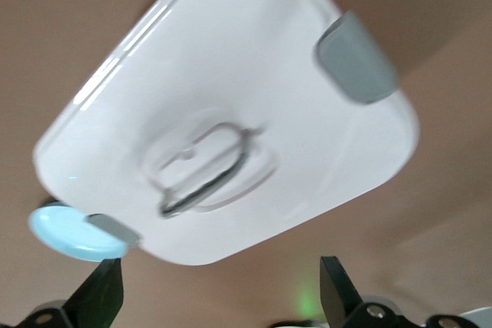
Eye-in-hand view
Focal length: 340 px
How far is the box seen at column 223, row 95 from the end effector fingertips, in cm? 12.9 cm, roughly.
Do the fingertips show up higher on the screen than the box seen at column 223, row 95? No.
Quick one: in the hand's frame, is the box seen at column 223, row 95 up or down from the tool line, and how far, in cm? Go 8.2 cm up.
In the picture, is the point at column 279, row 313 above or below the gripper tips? In the picture, the point at column 279, row 313 is below the gripper tips.
